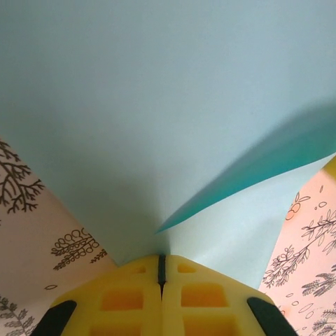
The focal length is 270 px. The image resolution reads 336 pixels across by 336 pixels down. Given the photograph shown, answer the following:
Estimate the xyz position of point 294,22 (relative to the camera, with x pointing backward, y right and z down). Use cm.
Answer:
(-8.0, 3.6, -4.2)

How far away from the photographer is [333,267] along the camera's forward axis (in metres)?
0.157

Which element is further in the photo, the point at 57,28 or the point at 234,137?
the point at 234,137

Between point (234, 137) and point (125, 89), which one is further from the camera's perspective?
point (234, 137)

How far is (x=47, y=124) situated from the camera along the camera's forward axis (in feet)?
0.198

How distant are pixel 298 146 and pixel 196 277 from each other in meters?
0.061

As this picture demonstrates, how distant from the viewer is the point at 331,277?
16.2 cm

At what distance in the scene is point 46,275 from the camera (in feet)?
0.247

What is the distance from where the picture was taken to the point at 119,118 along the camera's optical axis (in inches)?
2.65

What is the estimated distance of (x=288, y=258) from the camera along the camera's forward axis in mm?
131

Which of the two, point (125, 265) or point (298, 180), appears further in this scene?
point (298, 180)

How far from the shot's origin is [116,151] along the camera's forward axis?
7.0cm

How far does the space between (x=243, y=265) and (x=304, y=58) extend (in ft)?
0.265

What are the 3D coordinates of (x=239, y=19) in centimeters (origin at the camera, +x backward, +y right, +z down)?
(-7.1, 1.8, -3.9)

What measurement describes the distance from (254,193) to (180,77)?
0.171ft

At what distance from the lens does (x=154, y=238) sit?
0.287 ft
